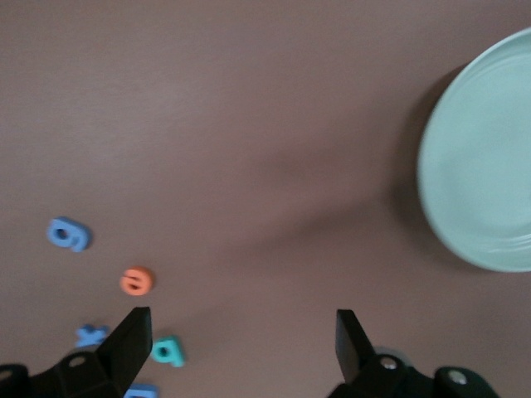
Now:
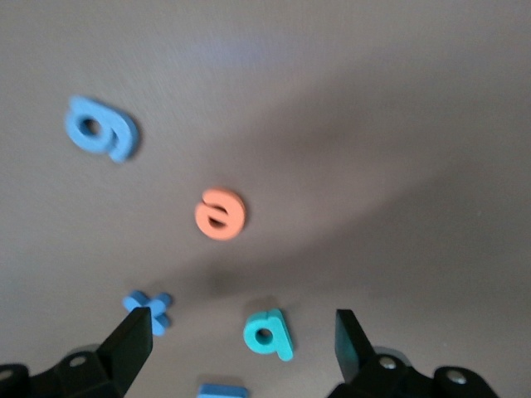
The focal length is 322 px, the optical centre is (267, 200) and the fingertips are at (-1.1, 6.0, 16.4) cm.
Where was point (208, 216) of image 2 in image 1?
[127, 283]
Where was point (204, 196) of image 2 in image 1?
[125, 272]
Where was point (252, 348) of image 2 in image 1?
[156, 359]
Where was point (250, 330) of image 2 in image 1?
[155, 348]
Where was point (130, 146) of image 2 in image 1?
[86, 243]
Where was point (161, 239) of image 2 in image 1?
[100, 294]
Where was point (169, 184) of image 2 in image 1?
[106, 264]
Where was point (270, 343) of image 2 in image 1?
[168, 356]
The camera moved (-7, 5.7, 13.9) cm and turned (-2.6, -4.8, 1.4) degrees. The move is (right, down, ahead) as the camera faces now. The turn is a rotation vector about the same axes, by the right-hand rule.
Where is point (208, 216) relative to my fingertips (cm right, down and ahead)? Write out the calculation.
Match in image 1: (127, 283)
Lens distortion: small
Without the rotation = (127, 283) rotated by (2.6, 4.8, -1.4) degrees = (161, 268)
Shift in y = 268 − 216 = 52 px
Pixels from centre = 268 − 200 = 68 px
Depth = (focal length × move down − pixels from centre × move ahead) ÷ shift = (322 × 5.7 − 68 × 13.9) ÷ 52 = (1835.4 − 945.2) ÷ 52 = 890.2 ÷ 52 = 17.1 cm
Right of the camera = (x − centre x) × depth ÷ focal length = (208 − 267) × 17.1 ÷ 322 = -3.1 cm
Down from the camera = (y − centre y) × depth ÷ focal length = (216 − 200) × 17.1 ÷ 322 = 0.8 cm
From the fingertips = (right, down, depth) − fingertips = (-3.1, 0.8, 17.1) − (-1.1, 6.0, 16.4) = (-2.0, -5.2, 0.7) cm
Between the fingers? no
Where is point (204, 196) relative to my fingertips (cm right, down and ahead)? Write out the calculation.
Match in image 1: (125, 272)
Lens distortion: small
Without the rotation = (125, 272) rotated by (2.6, 4.8, -1.4) degrees = (159, 258)
Shift in y = 258 − 196 = 62 px
Pixels from centre = 258 − 200 = 58 px
Depth = (focal length × move down − pixels from centre × move ahead) ÷ shift = (322 × 5.7 − 58 × 13.9) ÷ 62 = (1835.4 − 806.2) ÷ 62 = 1029.2 ÷ 62 = 16.6 cm
Right of the camera = (x − centre x) × depth ÷ focal length = (204 − 267) × 16.6 ÷ 322 = -3.2 cm
Down from the camera = (y − centre y) × depth ÷ focal length = (196 − 200) × 16.6 ÷ 322 = -0.2 cm
From the fingertips = (right, down, depth) − fingertips = (-3.2, -0.2, 16.6) − (-1.1, 6.0, 16.4) = (-2.1, -6.2, 0.2) cm
Between the fingers? no
